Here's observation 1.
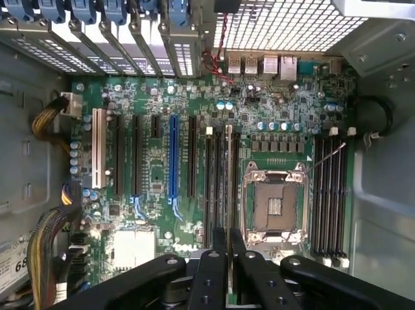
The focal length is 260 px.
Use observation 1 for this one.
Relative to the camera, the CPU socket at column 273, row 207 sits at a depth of 29.2 cm.
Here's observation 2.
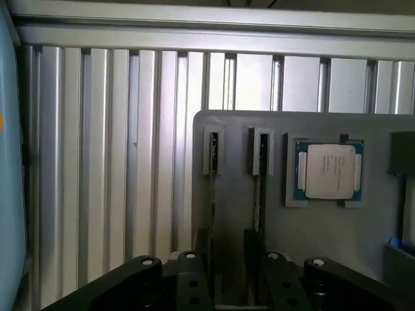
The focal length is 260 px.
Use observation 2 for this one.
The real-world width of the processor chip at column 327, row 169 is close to 3.9 cm.
